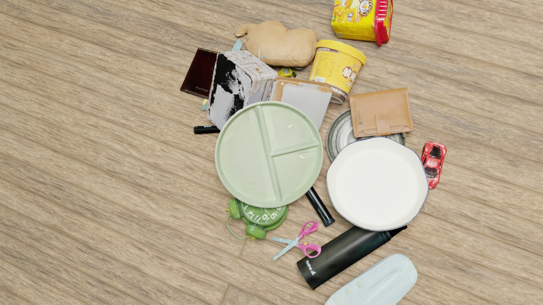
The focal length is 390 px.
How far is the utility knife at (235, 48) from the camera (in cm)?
99.4
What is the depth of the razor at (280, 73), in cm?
96.0
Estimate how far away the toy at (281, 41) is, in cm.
94.5
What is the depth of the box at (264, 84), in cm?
86.4
